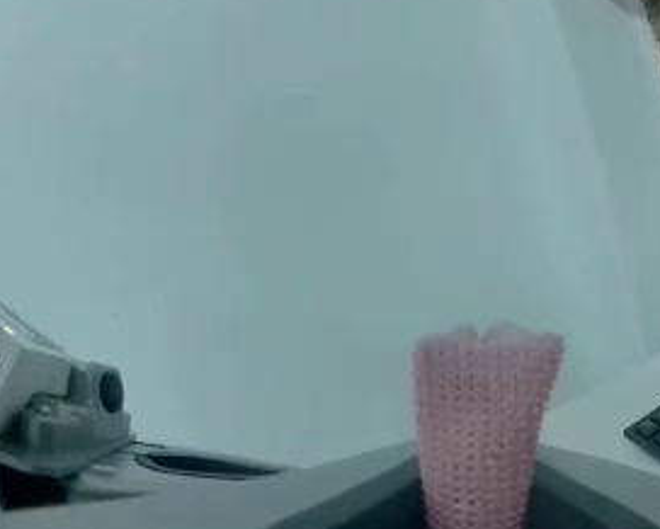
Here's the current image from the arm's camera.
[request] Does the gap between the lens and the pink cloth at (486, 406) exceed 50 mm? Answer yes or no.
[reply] Yes.
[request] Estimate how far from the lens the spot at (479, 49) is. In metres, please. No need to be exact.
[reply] Somewhere near 0.60 m.
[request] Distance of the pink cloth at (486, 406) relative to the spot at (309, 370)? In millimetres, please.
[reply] Around 598 mm.
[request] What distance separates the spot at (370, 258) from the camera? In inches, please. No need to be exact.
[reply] I'd say 25 in.
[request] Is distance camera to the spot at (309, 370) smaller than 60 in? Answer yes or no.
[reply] Yes.
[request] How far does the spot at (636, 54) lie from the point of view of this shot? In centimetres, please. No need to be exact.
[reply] Depth: 43 cm.
